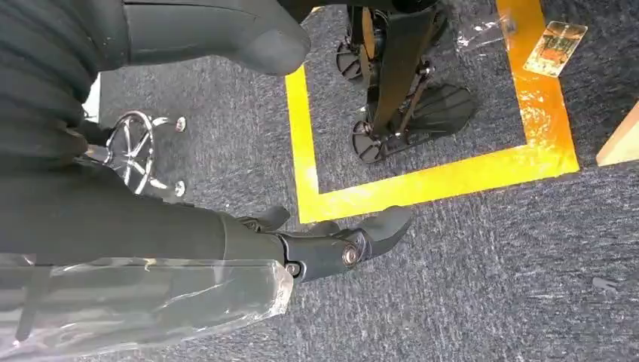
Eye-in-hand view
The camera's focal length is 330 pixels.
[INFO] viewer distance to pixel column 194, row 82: 102.1 centimetres
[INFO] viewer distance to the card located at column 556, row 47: 51.3 centimetres
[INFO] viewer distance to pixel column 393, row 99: 44.3 centimetres
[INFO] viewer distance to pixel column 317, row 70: 76.7 centimetres
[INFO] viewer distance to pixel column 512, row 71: 54.1 centimetres
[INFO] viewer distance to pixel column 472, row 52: 58.1 centimetres
